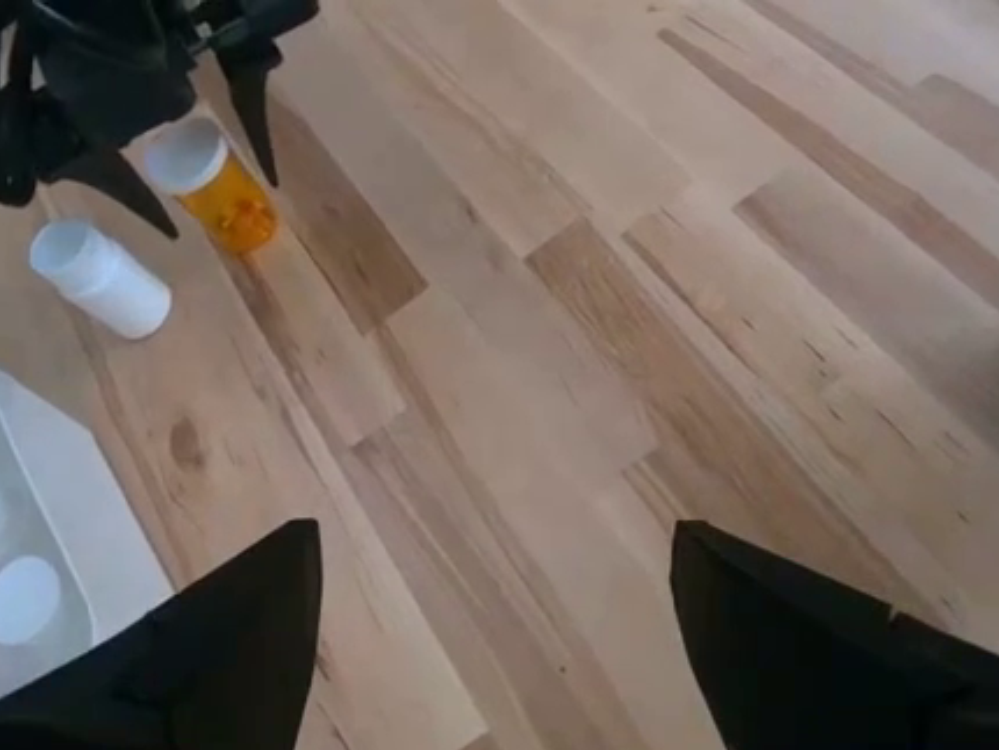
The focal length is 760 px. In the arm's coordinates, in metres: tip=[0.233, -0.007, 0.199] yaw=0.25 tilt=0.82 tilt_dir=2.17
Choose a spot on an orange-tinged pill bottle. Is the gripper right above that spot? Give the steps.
Orange-tinged pill bottle: pixel (233, 212)
Going straight down, the gripper lands at: (652, 668)
Offset right in the picture ≈ -0.188 m
Offset up in the picture ≈ 0.233 m
Picture right, in the arm's axes = (cos(yaw), sin(yaw)) = (cos(0.25), sin(0.25)) = (0.969, 0.247)
Picture up, in the arm's axes = (-sin(yaw), cos(yaw)) = (-0.247, 0.969)
Move = offset right · picture right + offset up · picture up = -0.188 · (0.969, 0.247) + 0.233 · (-0.247, 0.969) = (-0.240, 0.179) m
Target = tip + move = (0.233, -0.007) + (-0.240, 0.179) = (-0.007, 0.172) m
Distance to move = √((-0.240)² + 0.179²) = 0.299 m
Lined up (within 0.02 m)? 0.299 ≥ 0.02, so no
